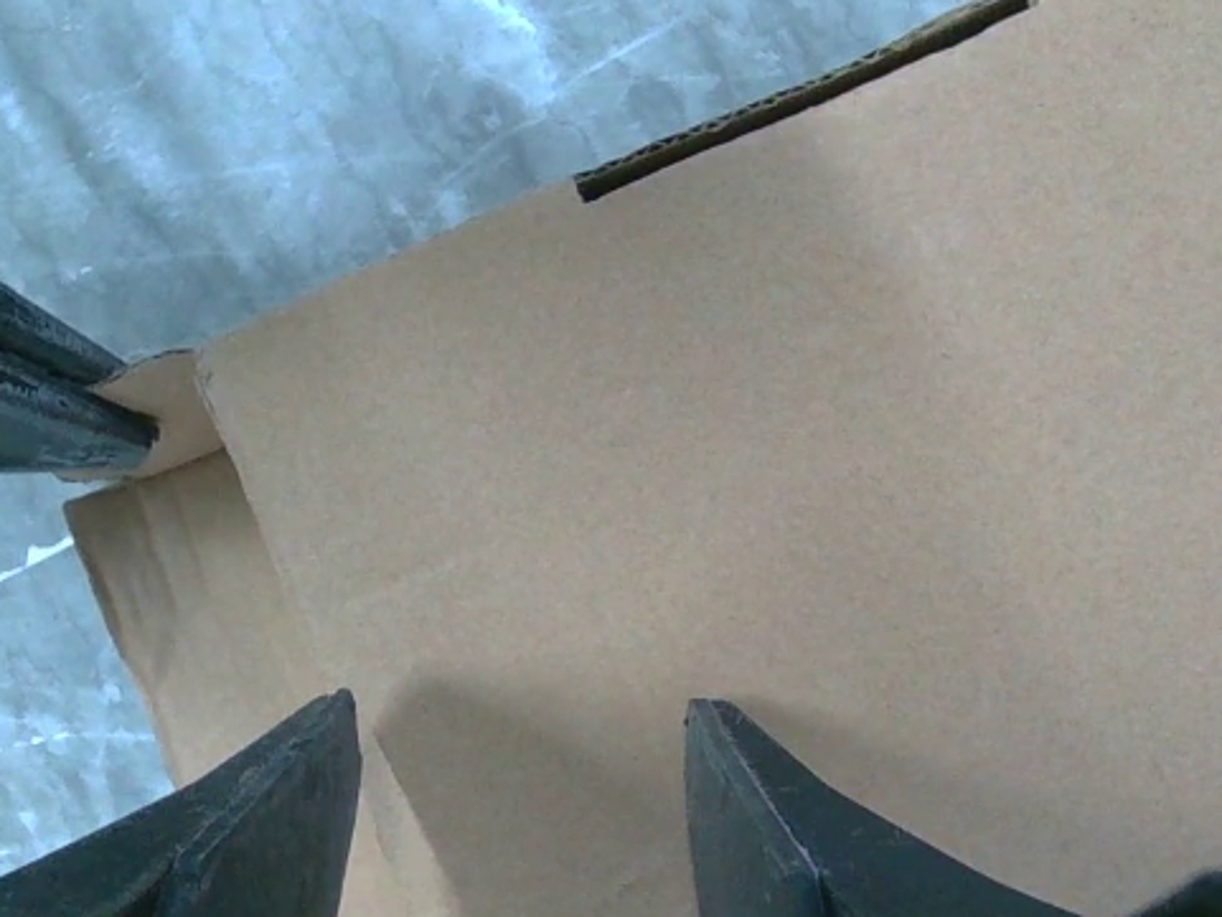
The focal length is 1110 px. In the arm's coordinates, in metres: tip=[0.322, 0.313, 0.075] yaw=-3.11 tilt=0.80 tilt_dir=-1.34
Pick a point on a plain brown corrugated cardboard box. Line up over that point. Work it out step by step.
Plain brown corrugated cardboard box: at (1027, 430)
Spot straight below the gripper: (530, 716)
Offset right in the image ≈ 0.064 m
Offset up in the image ≈ 0.038 m
Image right, in the arm's axes = (cos(yaw), sin(yaw)) = (cos(-3.11), sin(-3.11)) = (-1.000, -0.032)
Image up, in the arm's axes = (-sin(yaw), cos(yaw)) = (0.032, -1.000)
Move = offset right × image right + offset up × image up = 0.064 × (-1.000, -0.032) + 0.038 × (0.032, -1.000) = (-0.063, -0.040) m
Target = tip + move = (0.322, 0.313) + (-0.063, -0.040) = (0.259, 0.273) m
Distance to move = √((-0.063)² + (-0.040)²) = 0.075 m
Lined up before the move (within 0.02 m)? 0.075 ≥ 0.02, so no
